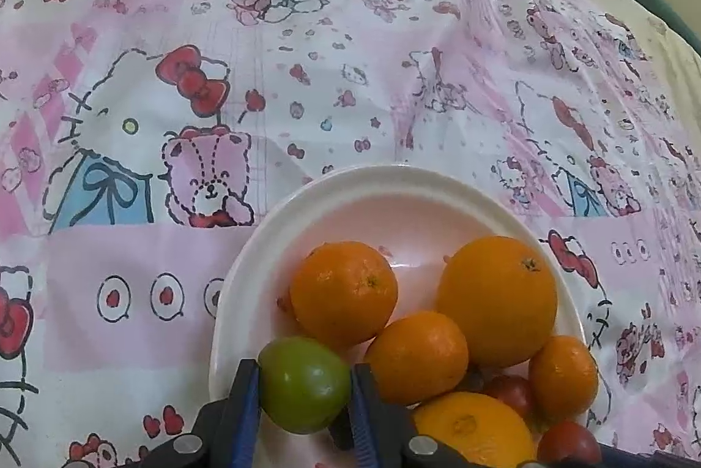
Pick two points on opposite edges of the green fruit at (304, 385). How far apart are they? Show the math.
Real size ≈ 3.1 cm
Edges: (302, 336), (307, 434)
Apparent size = √((307 − 302)² + (434 − 336)²) = 98 px
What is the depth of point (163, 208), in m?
0.15
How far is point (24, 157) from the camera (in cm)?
14.3
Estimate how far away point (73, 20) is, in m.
0.18
